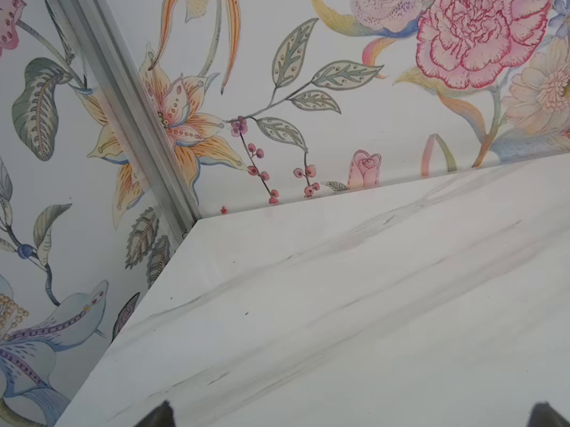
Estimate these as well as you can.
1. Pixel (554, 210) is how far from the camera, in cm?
Its depth is about 32 centimetres.
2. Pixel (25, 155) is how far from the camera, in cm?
Its depth is about 39 centimetres.
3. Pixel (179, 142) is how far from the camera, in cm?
Its depth is about 54 centimetres.
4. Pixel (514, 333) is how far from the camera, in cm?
Its depth is about 22 centimetres.
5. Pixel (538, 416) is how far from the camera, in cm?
Its depth is about 8 centimetres.
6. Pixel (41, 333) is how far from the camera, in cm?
Its depth is about 38 centimetres.
